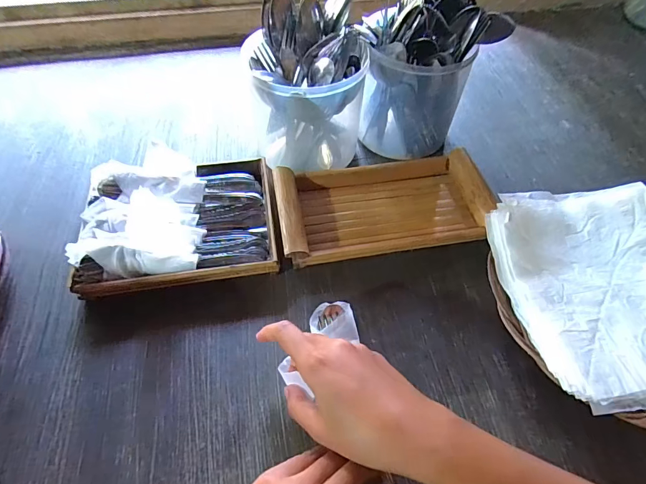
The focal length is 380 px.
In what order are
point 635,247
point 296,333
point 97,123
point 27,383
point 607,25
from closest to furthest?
point 296,333, point 27,383, point 635,247, point 97,123, point 607,25

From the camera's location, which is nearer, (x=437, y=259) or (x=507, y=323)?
(x=507, y=323)

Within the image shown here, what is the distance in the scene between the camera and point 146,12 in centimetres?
66.8

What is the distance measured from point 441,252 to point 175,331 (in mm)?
296

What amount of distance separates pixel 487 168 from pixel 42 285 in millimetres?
563

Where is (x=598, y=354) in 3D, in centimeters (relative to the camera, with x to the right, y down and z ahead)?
(24.1, 9.9, 33.2)

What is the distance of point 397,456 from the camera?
9.45 inches

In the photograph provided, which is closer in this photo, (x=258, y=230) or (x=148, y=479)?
(x=148, y=479)

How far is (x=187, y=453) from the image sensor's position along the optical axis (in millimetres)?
314

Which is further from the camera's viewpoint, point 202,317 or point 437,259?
point 437,259

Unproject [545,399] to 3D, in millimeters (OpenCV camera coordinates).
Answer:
(201, 142, 342)

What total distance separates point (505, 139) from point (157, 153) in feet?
1.572

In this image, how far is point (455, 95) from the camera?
488mm

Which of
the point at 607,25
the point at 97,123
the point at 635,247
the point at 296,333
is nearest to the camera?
the point at 296,333

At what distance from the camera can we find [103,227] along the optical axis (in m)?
0.399

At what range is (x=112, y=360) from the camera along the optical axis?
359 mm

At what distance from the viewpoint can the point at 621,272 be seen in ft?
1.269

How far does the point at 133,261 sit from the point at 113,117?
12.22 inches

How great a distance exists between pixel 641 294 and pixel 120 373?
0.508m

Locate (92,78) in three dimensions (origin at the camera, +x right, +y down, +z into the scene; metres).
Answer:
(-0.384, -0.272, 0.629)

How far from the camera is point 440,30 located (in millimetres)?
417

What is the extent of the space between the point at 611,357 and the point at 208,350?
36.6 centimetres

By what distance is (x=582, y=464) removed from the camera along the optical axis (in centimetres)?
31.6
